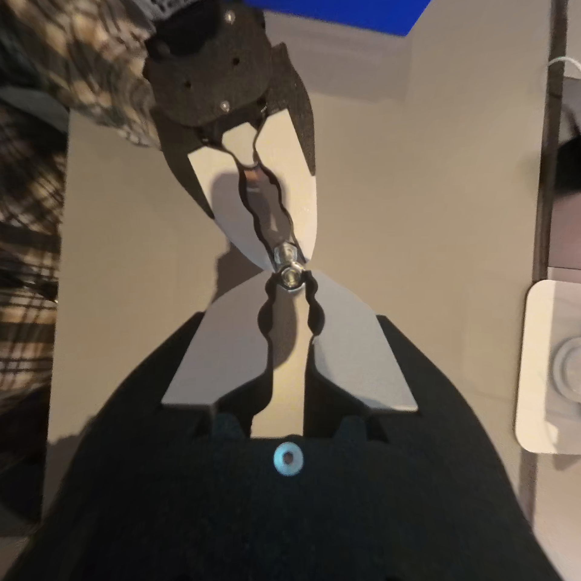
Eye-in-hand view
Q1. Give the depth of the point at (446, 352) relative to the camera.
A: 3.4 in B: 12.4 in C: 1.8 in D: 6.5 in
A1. B

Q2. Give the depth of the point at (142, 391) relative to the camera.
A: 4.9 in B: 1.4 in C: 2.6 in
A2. C

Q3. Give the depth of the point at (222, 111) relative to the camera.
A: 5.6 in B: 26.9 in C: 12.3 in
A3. A

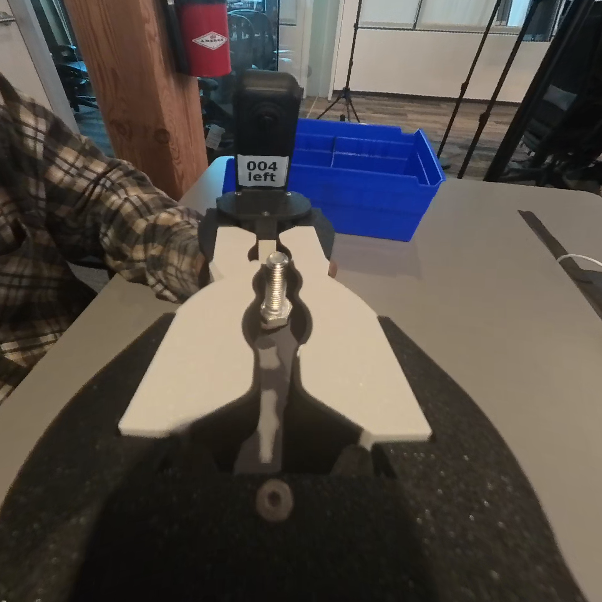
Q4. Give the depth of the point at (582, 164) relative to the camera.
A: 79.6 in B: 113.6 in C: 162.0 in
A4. A

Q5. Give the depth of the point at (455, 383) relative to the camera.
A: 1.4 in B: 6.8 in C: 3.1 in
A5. C

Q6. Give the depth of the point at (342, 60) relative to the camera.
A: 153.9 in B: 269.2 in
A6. A

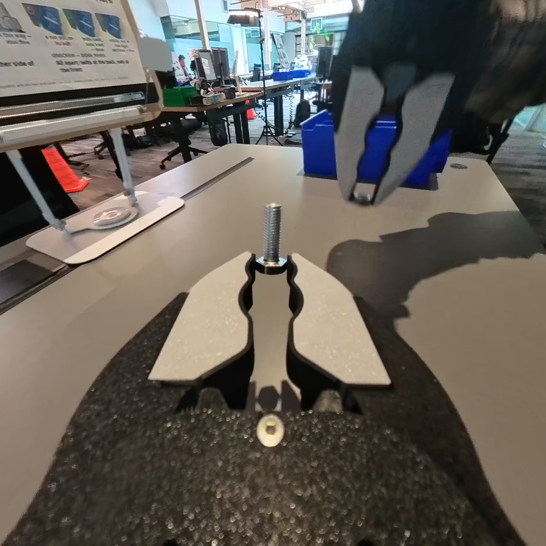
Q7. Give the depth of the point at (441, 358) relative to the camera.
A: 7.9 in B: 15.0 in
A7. A

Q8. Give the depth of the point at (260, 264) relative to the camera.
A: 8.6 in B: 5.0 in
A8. B

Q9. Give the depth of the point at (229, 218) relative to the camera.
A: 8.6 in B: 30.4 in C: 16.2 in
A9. C

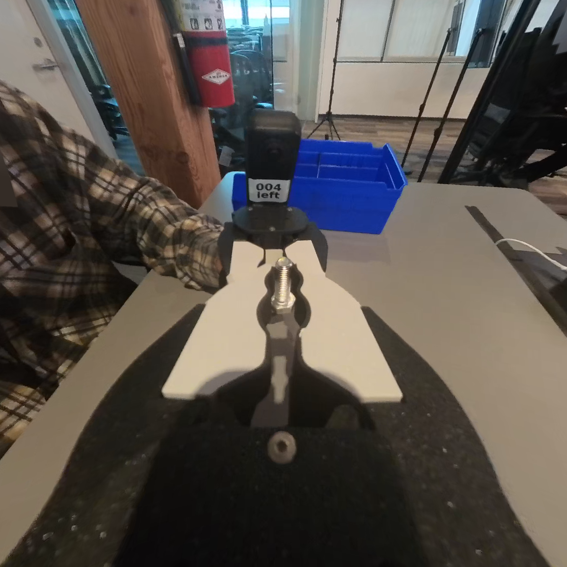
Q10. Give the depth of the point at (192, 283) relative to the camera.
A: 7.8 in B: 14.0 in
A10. B

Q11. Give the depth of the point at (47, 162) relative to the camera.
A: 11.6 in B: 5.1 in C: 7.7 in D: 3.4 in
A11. A

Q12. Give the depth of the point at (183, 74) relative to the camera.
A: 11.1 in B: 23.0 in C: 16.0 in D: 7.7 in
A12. B

